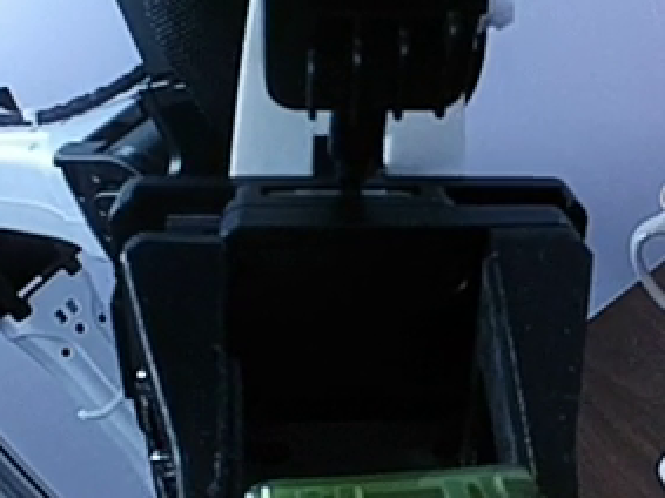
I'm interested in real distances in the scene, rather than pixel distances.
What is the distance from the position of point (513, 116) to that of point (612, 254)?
177 mm

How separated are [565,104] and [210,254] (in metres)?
0.651

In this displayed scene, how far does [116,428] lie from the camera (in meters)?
0.503

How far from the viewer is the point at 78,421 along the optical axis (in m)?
0.777

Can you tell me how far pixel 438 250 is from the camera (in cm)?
15.1

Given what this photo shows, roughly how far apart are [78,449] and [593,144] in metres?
0.603

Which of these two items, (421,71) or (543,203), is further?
(543,203)

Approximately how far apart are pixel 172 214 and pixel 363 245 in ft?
0.141

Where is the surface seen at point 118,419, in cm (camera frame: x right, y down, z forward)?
(-14.0, 11.1, 50.2)

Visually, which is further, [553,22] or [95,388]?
[553,22]

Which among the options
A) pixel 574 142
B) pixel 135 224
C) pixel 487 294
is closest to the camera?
pixel 487 294

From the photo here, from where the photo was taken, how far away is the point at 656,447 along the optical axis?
0.519 meters

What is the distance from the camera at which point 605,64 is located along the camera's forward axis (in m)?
0.723

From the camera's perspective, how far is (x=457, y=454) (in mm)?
173

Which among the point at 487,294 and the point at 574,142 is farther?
the point at 574,142

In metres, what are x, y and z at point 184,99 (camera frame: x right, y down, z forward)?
(-0.048, -0.047, 0.251)

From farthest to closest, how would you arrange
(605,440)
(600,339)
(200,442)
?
1. (600,339)
2. (605,440)
3. (200,442)

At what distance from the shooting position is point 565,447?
11.8 centimetres

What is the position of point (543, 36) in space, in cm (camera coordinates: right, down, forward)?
(19.8, -20.0, 71.3)

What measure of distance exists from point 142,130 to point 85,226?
0.046 m

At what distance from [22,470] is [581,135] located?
668mm

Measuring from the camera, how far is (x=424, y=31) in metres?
0.125

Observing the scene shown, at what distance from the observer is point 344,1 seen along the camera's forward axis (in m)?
0.121
